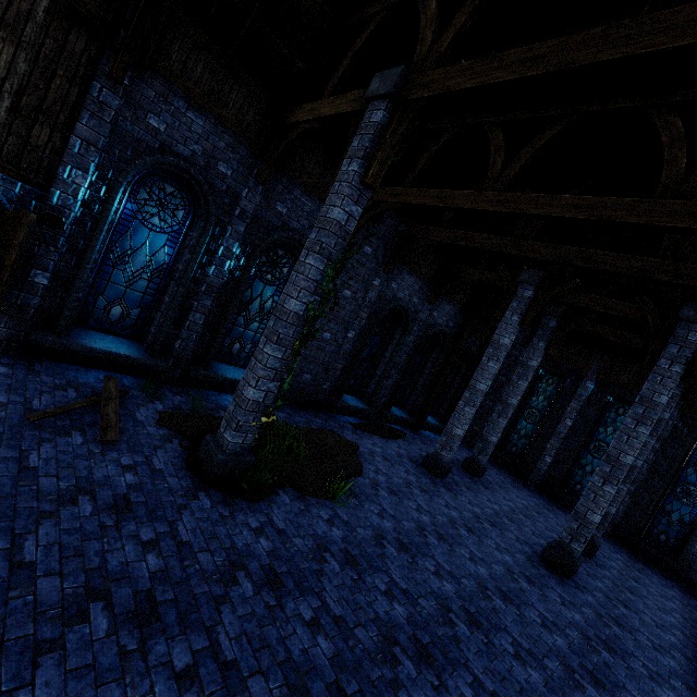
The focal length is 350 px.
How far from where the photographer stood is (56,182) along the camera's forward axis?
239 inches

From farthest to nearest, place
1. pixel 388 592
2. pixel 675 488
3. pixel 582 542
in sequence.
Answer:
pixel 675 488 → pixel 582 542 → pixel 388 592

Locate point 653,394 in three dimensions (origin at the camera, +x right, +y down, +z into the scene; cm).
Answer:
(733, 111, 836)

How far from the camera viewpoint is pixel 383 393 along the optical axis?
1412 cm

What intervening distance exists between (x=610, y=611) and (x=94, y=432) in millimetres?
11258

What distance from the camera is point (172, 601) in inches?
140

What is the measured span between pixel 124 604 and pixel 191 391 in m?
5.92

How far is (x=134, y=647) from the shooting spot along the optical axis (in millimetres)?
3025

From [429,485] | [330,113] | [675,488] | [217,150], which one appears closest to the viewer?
[330,113]

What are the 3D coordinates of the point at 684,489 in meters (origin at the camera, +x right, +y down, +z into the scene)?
(12.86, 5.40, 13.34)

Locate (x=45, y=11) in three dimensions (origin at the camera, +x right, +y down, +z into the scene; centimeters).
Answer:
(-471, -524, 541)

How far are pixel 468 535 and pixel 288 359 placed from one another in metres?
6.25

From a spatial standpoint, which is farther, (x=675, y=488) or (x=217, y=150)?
(x=675, y=488)

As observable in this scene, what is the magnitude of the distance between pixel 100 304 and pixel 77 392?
2126 millimetres

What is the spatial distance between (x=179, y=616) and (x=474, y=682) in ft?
12.0

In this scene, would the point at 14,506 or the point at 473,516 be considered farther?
the point at 473,516

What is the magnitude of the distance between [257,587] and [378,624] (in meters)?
1.66

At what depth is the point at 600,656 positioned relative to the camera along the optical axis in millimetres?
6094

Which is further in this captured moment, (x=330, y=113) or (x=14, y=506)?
(x=330, y=113)

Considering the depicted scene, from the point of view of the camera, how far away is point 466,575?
6.57 m

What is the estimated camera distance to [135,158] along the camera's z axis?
6672mm

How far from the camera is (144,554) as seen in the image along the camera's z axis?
3.90 metres

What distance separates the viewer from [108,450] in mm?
5273
